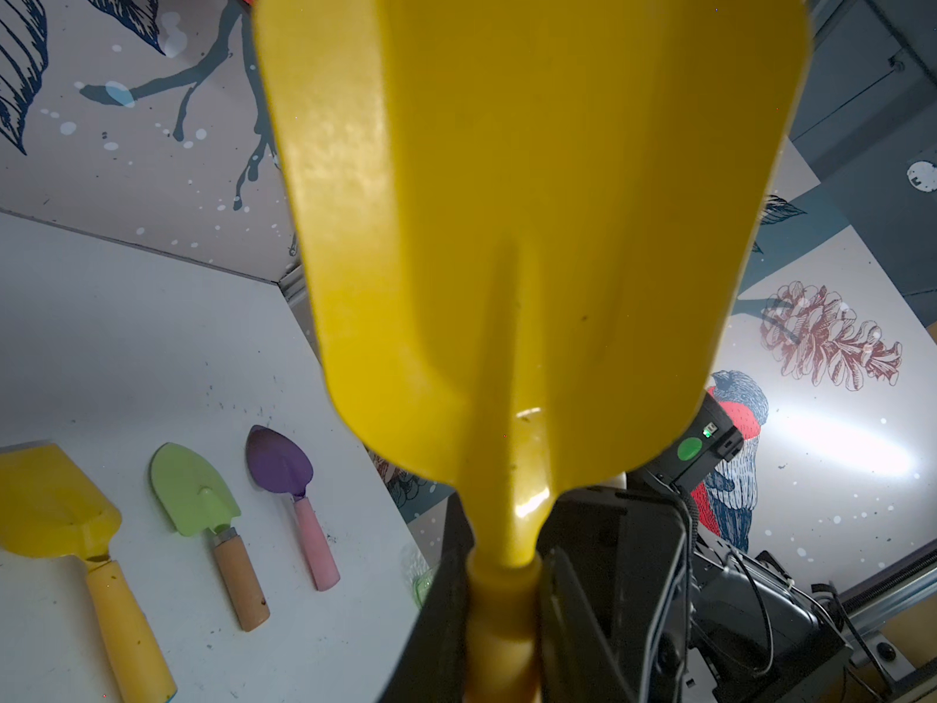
Q: Which direction should the yellow blade at 44,511 be nudged, right or left, to bring it sideways toward the purple blade at 279,464 in the picture?
A: right
Q: In a frame centered on the purple blade at 279,464 with image x pointing right, is the x coordinate of the yellow blade at 44,511 positive or negative?
A: negative
Q: If the purple blade at 279,464 and the yellow blade at 44,511 swapped places, would the purple blade at 279,464 end up farther from the camera than it is now?
A: no
Q: Sorting objects by depth in ascending order, with depth measured from the camera, which comes first, the yellow blade at 44,511 or the purple blade at 279,464?
A: the yellow blade
Q: Is the shovel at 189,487 closest to the right or left edge of the photo?
A: left
Q: Which direction, right or left, would you tug the shovel to get it nearer the middle of the image?
A: right
